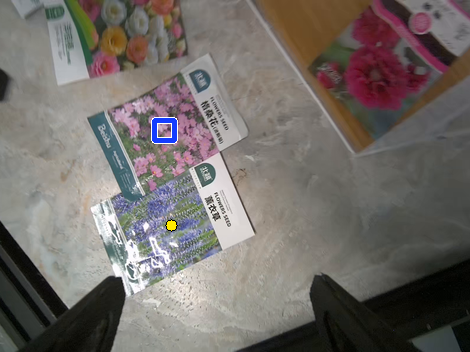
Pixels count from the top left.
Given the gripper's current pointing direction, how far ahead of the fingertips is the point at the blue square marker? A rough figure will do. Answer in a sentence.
That'd be 0.18 m.
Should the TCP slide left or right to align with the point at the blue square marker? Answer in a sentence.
For the point at the blue square marker, it's left.
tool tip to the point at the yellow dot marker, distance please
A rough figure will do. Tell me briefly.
Estimated at 0.16 m.
